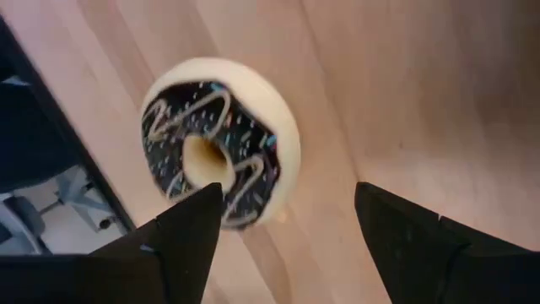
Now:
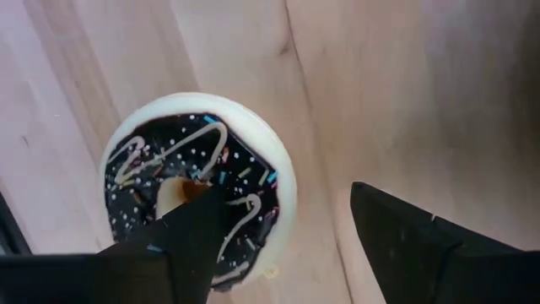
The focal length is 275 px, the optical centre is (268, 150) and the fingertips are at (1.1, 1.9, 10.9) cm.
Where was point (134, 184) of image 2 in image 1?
[162, 140]
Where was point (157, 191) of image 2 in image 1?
[181, 146]
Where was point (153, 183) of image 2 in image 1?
[177, 140]
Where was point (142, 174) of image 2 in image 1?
[167, 132]
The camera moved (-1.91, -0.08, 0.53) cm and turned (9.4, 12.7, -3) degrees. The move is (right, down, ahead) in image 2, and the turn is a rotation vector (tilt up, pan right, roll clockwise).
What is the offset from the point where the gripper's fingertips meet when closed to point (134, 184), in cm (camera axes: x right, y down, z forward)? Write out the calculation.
In image 1: (162, 140)
Lens distortion: small
Without the rotation = (162, 140) rotated by (-9.4, -12.7, 3) degrees = (83, 179)
Parallax in x = 83 - 134 = -51 px
Pixels from centre = 83 - 268 = -185 px
Depth = (focal length * move right - pixels from centre * move ahead) / parallax = (275 * (-1.91) - (-185) * 0.53) / (-51) = (-525.25 - (-98.05)) / (-51) = -427.2 / (-51) = 8.4 cm
Right of the camera = (x - centre x) * depth / focal length = (134 - 268) * 8.4 / 275 = -4.1 cm
Down from the camera = (y - centre y) * depth / focal length = (184 - 150) * 8.4 / 275 = 1.0 cm
Offset = (right, down, depth) - fingertips = (-4.1, 1.0, 8.4) - (1.1, 1.9, 10.9) = (-5.2, -0.9, -2.5) cm
Between the fingers? no
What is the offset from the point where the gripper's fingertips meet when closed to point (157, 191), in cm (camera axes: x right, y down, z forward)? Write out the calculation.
In image 1: (181, 146)
Lens distortion: small
Without the rotation = (181, 146) rotated by (-9.4, -12.7, 3) degrees = (105, 187)
Parallax in x = 105 - 157 = -52 px
Pixels from centre = 105 - 268 = -163 px
Depth = (focal length * move right - pixels from centre * move ahead) / parallax = (275 * (-1.91) - (-163) * 0.53) / (-52) = (-525.25 - (-86.39)) / (-52) = -438.86 / (-52) = 8.4 cm
Right of the camera = (x - centre x) * depth / focal length = (157 - 268) * 8.4 / 275 = -3.4 cm
Down from the camera = (y - centre y) * depth / focal length = (191 - 150) * 8.4 / 275 = 1.3 cm
Offset = (right, down, depth) - fingertips = (-3.4, 1.3, 8.4) - (1.1, 1.9, 10.9) = (-4.5, -0.6, -2.5) cm
Between the fingers? maybe
